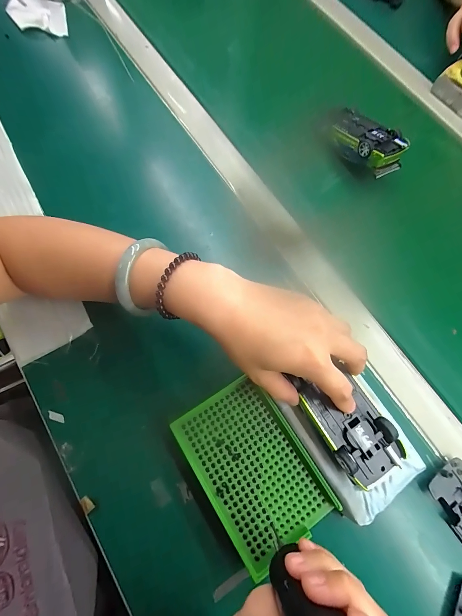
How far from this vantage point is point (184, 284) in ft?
0.672

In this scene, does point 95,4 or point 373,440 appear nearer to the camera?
point 373,440

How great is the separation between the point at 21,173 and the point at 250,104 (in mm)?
685

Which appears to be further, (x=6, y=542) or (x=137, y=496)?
(x=137, y=496)

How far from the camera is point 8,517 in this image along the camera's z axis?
166mm

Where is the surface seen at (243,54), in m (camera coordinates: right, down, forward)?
(0.028, -0.591, 0.658)

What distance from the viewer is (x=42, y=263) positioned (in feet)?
0.825

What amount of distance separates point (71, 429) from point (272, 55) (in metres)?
0.861

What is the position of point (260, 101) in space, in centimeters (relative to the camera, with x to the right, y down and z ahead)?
(8.3, -57.9, 79.1)

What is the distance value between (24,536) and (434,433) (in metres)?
0.349

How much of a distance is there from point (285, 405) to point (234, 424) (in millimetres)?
51

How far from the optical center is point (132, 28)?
1.458ft

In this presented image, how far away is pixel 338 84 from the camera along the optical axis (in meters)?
0.721

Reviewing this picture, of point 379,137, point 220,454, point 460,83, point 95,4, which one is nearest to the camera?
point 220,454

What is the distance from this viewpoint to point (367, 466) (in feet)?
0.756

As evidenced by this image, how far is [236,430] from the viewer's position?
0.863ft

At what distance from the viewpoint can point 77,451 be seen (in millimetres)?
261

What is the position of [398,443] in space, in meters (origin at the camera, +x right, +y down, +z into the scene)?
(0.140, 0.113, 0.236)

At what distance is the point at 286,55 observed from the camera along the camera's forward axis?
677 millimetres

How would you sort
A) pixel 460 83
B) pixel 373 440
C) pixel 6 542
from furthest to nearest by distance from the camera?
pixel 460 83 > pixel 373 440 > pixel 6 542

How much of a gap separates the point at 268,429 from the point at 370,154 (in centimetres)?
33.9

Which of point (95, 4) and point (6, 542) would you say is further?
point (95, 4)

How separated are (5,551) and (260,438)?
18.7 cm
